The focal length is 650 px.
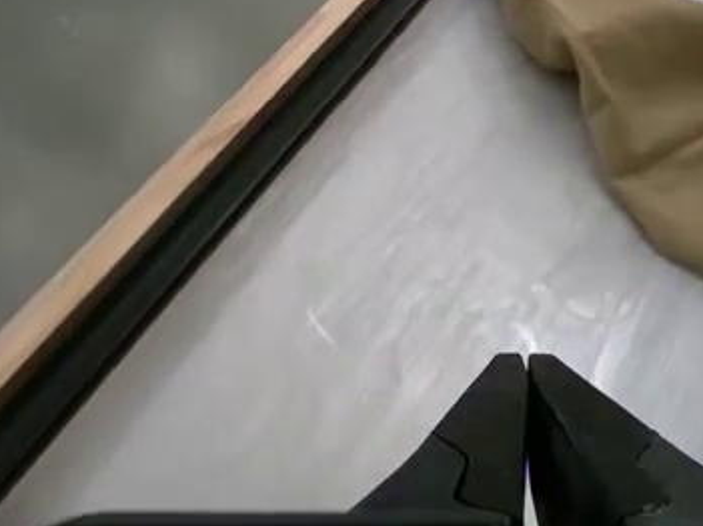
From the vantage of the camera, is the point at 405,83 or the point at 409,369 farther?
the point at 405,83

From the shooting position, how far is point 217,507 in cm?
25.4

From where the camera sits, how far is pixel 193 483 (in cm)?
25.7

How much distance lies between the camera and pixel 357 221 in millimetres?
308

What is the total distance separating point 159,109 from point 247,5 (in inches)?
12.58

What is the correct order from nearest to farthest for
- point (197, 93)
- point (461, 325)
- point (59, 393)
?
1. point (59, 393)
2. point (461, 325)
3. point (197, 93)

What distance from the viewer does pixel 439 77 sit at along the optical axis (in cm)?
34.9

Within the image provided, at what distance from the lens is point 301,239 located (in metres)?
0.303

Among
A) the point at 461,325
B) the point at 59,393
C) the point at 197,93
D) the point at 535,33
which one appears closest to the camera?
the point at 59,393

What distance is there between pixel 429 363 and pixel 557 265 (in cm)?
8.2

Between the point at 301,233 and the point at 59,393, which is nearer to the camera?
the point at 59,393

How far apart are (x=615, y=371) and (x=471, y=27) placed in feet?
0.690

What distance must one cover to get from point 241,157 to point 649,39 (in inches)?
8.62

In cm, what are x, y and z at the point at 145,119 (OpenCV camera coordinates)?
(-37.7, -26.9, 130.3)

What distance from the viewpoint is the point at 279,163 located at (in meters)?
0.319

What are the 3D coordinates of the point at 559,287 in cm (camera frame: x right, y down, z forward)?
(9.9, 1.1, 29.9)

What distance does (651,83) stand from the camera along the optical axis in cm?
32.9

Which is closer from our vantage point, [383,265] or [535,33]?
[383,265]

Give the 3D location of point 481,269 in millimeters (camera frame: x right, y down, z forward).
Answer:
(61, 3, 300)

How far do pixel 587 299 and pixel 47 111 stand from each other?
1.238 m

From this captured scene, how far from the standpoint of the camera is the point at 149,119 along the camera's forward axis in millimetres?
1302

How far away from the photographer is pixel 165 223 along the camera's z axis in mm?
290

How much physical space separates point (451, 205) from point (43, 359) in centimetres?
18.2
